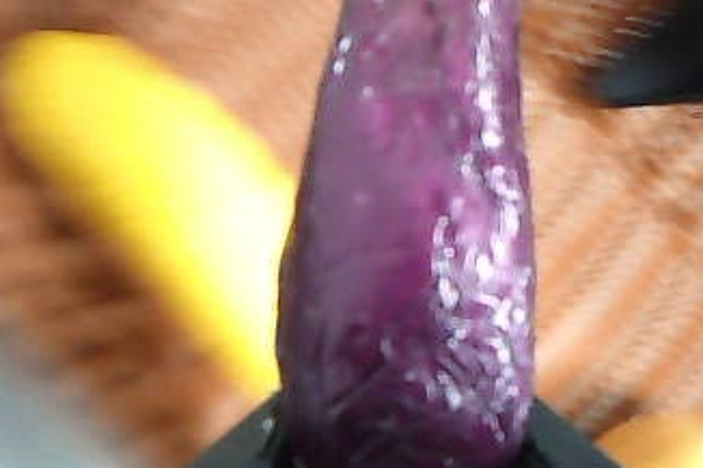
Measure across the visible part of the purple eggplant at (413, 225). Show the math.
True size ≈ 2.4 cm
Opposite edges: (292, 229), (531, 223)
Size in pixels = sqrt((531 - 292)^2 + (229 - 223)^2) = 239 px
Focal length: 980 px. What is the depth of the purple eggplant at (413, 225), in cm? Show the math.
Depth = focal length * true size / size in pixels = 980 * 2.4 / 239 = 9.8 cm
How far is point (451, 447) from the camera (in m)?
0.10
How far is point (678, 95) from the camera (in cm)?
31.0
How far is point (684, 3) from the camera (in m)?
0.31
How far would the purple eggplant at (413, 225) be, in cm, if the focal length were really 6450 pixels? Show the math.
Depth = focal length * true size / size in pixels = 6450 * 2.4 / 239 = 64.8 cm
